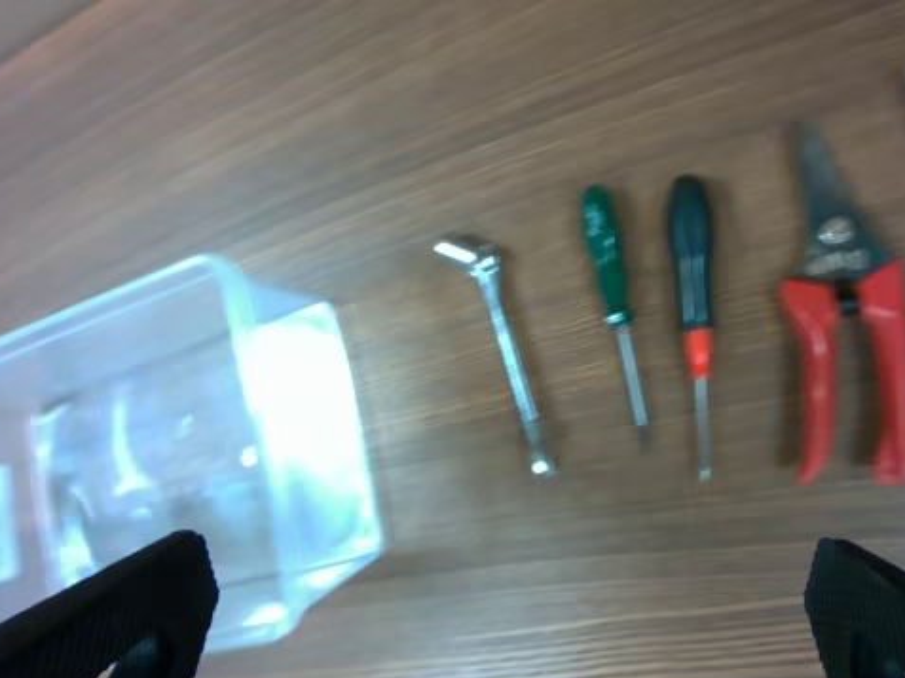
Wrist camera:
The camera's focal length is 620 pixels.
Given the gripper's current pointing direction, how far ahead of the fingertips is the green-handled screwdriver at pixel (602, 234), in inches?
~9.2 in.

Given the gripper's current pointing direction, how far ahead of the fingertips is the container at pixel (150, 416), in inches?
~11.6 in.

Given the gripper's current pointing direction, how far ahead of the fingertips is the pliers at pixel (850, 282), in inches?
~7.6 in.

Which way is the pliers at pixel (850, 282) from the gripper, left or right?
Right.

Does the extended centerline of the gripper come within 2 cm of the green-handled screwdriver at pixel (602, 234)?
No.

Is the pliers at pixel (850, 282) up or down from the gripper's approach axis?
Down.

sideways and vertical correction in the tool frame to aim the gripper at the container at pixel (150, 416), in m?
0.254 m left, 0.156 m down.

